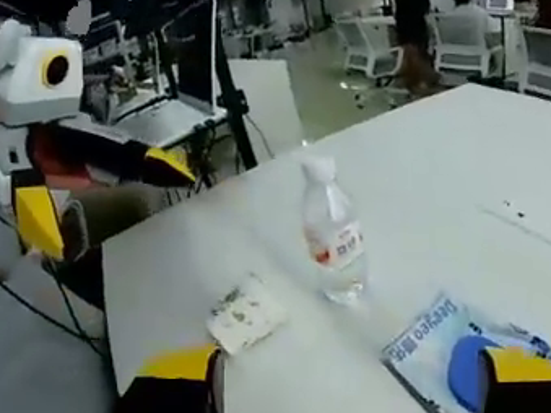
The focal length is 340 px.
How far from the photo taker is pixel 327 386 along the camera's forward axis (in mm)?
305

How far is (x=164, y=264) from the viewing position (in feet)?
1.801

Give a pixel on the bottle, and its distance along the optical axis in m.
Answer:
[332, 243], 0.336 m

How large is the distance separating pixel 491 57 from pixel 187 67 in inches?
110.40

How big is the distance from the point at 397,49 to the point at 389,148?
9.116 ft

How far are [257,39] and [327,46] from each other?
1116 mm

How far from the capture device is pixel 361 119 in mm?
2976

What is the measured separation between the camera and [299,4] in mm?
4764

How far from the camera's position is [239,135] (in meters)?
0.869

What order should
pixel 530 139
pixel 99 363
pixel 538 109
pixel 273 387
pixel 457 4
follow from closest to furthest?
pixel 273 387 → pixel 99 363 → pixel 530 139 → pixel 538 109 → pixel 457 4

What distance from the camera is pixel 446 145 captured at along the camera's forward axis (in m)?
0.650

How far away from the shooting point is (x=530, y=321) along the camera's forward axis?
27.7 centimetres

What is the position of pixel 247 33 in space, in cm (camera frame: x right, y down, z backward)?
(-53.6, -271.1, -493.8)

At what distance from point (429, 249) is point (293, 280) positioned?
18.7 centimetres

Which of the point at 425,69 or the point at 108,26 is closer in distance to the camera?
the point at 425,69

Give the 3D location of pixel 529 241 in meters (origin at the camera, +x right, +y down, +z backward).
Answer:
(0.337, 0.051, -0.367)

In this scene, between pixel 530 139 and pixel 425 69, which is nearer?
pixel 530 139

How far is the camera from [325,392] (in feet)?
0.982

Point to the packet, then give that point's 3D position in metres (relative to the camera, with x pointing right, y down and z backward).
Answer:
(244,313), at (-0.035, 0.111, -0.348)
